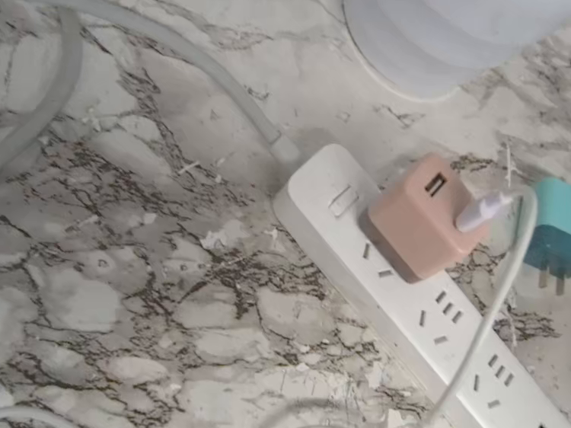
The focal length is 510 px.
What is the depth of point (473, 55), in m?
0.252
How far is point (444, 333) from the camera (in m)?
0.253
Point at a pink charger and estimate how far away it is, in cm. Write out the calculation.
Pixel: (423, 218)
Edge pixels: (393, 183), (462, 260)
Span in the image = √((462 − 393)² + (260 − 183)²) = 103 px
True span ≈ 4.1 cm
Depth = focal length × true span ÷ span in the image = 510 × 4.1 ÷ 103 = 20.3 cm
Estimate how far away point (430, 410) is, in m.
0.248
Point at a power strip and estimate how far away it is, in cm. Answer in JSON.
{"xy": [443, 337], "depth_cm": 25.2}
